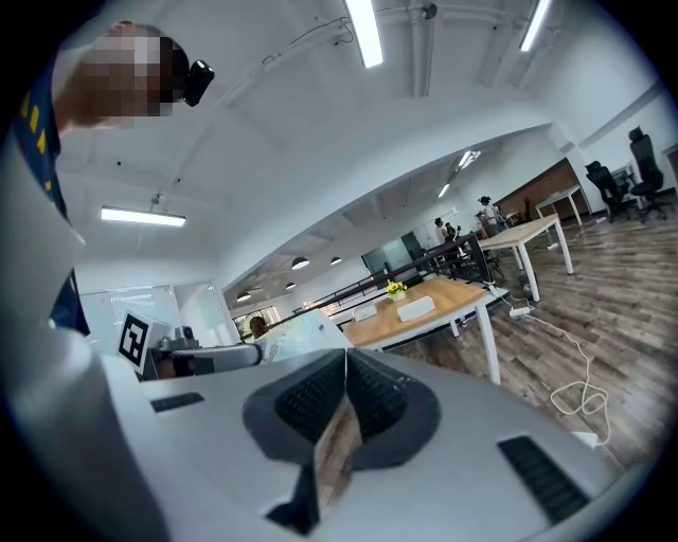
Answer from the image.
- point x=447, y=354 z distance from camera: 1.36 metres
- point x=431, y=322 z distance from camera: 0.79 metres
- point x=321, y=267 z distance from camera: 7.64 metres
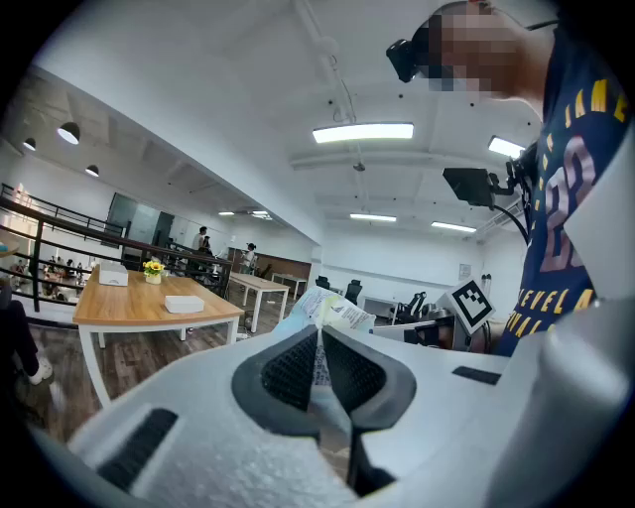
- point x=273, y=168 z distance from camera: 2.74 metres
- point x=374, y=267 z distance from camera: 4.64 metres
- point x=433, y=298 z distance from camera: 3.83 metres
